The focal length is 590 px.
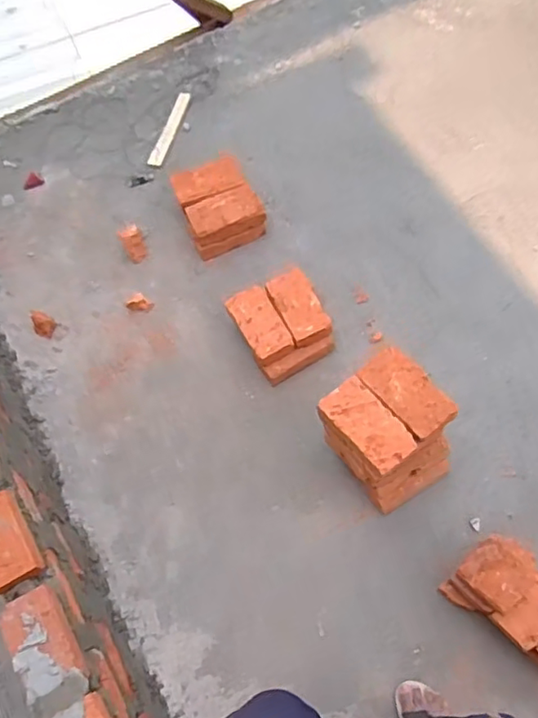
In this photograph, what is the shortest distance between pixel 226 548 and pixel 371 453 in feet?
1.570

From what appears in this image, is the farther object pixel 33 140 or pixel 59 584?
pixel 33 140

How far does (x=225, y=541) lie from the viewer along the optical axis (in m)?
1.386

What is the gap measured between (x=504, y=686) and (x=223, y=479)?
811mm

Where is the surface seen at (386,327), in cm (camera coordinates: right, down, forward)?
(32.1, -7.4, 159.6)

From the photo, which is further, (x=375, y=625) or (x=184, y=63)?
(x=184, y=63)

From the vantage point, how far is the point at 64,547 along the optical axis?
1.339 meters

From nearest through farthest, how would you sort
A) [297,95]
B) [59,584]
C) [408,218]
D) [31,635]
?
[31,635], [59,584], [408,218], [297,95]

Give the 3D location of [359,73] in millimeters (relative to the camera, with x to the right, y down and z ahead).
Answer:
(285, -834, 1931)

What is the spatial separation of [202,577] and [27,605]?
15.58 inches

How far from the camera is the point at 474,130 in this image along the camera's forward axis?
72.35 inches

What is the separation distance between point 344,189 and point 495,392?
79.1 cm

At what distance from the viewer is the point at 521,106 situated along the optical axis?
6.129ft

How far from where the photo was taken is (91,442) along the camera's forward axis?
1567 mm

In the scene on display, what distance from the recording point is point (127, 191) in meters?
1.867

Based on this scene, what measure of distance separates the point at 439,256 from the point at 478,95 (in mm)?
577

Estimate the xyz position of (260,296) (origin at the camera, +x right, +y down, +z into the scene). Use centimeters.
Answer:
(-1.6, -14.5, 156.4)

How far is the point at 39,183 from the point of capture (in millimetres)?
1938

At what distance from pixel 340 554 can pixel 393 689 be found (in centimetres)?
32.0

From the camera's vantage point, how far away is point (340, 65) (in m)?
1.985

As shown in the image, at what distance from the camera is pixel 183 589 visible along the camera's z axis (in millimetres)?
1353

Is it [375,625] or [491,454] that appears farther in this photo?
[491,454]

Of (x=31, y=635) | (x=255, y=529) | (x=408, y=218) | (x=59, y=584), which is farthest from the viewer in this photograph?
(x=408, y=218)
